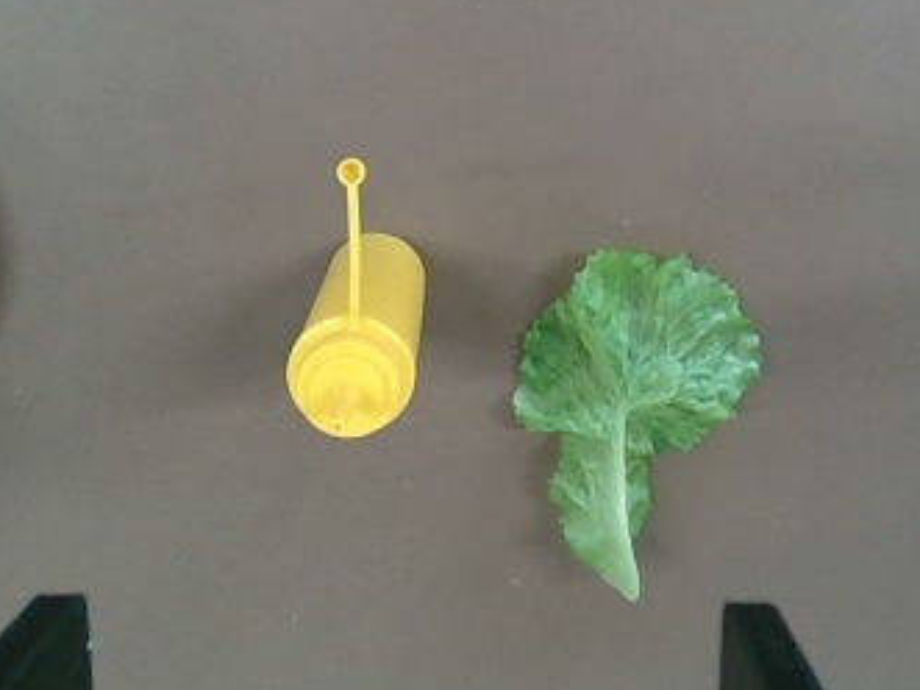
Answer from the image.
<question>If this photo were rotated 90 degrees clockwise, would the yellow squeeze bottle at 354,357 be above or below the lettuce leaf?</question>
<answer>above</answer>
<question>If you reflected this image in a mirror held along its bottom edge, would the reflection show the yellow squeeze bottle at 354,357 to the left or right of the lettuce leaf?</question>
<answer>left</answer>
